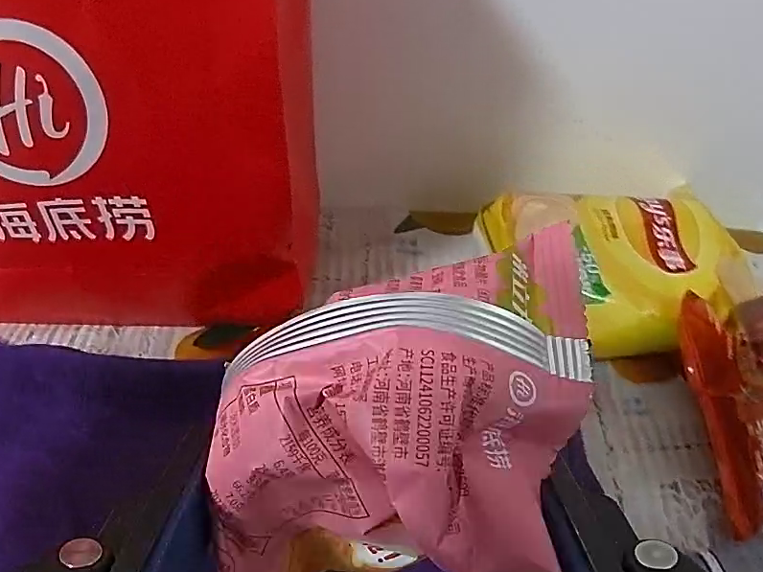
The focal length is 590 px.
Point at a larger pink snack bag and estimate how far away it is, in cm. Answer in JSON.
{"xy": [391, 428], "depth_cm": 8.7}
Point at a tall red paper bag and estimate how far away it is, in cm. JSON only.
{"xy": [60, 17], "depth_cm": 17.7}
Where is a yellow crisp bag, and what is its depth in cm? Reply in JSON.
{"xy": [646, 251], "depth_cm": 30.5}
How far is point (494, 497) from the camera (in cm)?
8.6
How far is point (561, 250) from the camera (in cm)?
10.3
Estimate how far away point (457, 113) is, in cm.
35.0
